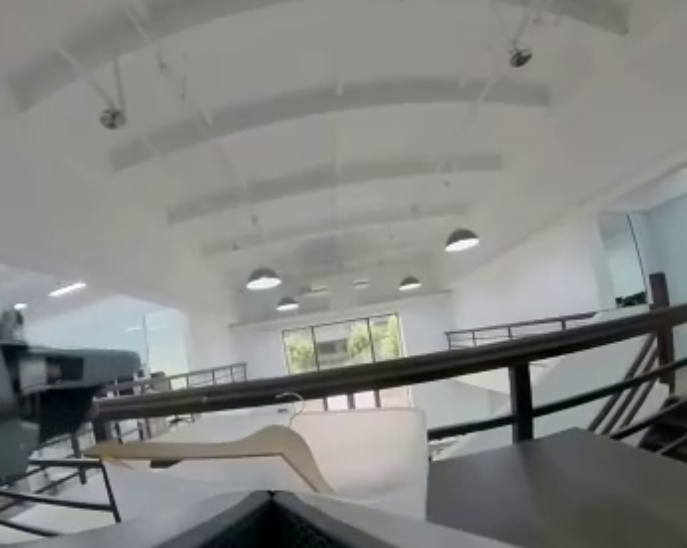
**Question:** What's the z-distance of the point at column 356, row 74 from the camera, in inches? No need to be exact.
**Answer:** 126 in

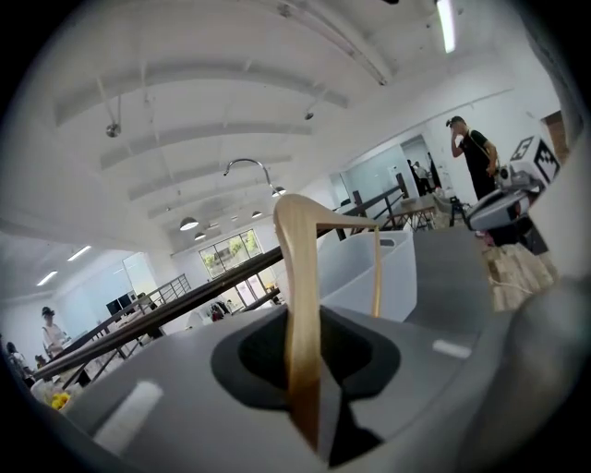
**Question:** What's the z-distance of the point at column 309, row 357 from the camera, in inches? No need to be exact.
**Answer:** 3 in

